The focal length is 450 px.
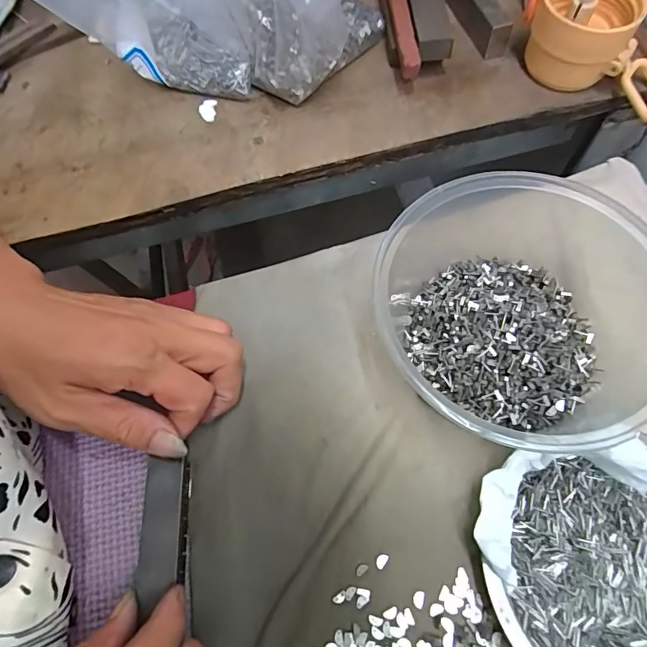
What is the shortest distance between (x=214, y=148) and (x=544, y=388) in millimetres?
259

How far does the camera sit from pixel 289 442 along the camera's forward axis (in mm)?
253

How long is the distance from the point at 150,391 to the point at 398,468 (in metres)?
0.130

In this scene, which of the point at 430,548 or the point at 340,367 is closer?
the point at 430,548

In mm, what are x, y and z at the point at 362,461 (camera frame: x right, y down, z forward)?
(21, 74, 243)

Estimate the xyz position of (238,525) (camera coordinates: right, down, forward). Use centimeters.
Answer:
(-4.3, 10.3, 23.5)

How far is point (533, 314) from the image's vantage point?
0.244 m

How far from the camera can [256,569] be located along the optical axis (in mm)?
225

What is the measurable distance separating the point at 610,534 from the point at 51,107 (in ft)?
1.467

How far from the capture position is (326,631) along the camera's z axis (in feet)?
0.700

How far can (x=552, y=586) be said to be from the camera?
210 millimetres

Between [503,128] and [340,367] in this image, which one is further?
[503,128]

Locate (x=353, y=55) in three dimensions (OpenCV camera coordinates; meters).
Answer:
(0.023, -0.200, 0.331)

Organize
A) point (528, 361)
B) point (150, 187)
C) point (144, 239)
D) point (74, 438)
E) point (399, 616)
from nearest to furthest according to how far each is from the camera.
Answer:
point (399, 616), point (528, 361), point (74, 438), point (150, 187), point (144, 239)

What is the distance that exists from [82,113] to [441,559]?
1.228ft

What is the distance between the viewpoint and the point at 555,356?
23.5 cm

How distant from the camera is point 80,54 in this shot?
361 millimetres

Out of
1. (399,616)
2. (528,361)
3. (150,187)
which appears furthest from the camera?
(150,187)

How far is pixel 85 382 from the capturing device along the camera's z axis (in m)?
0.210

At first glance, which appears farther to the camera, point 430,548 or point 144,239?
point 144,239

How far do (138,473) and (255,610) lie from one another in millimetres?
95

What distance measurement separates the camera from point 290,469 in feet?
0.806

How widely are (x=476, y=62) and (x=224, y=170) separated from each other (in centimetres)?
20.4
